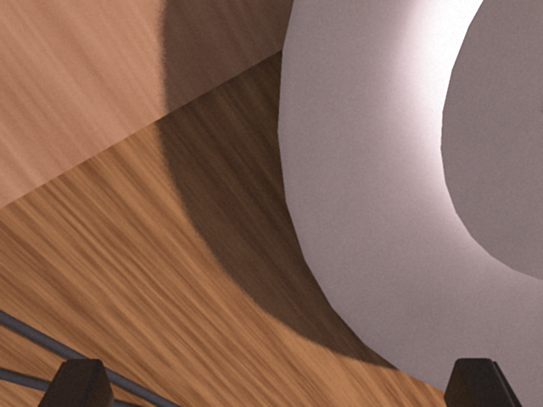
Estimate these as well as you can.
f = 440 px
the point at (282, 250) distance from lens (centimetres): 17.0
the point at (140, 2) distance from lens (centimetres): 12.7
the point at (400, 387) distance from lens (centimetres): 20.7
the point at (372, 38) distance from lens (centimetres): 12.4
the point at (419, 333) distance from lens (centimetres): 16.9
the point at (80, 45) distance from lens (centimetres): 13.1
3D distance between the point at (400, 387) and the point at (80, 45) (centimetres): 19.5
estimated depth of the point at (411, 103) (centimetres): 13.8
